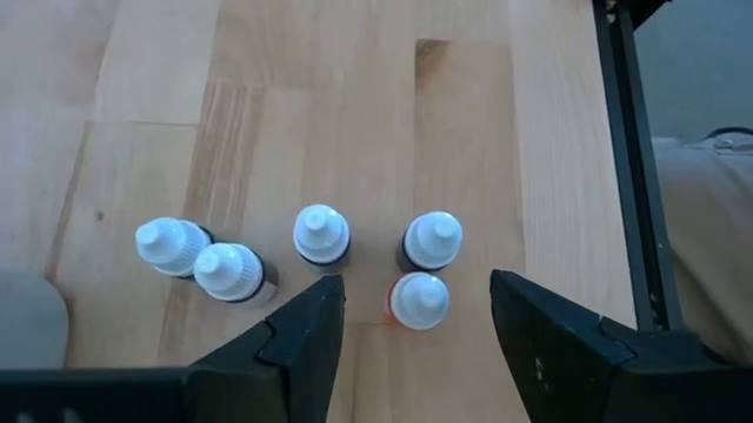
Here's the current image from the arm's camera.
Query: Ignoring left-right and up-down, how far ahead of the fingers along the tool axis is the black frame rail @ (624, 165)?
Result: 2.8 inches.
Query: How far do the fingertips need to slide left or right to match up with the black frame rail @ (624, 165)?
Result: Right by 3.9 inches.
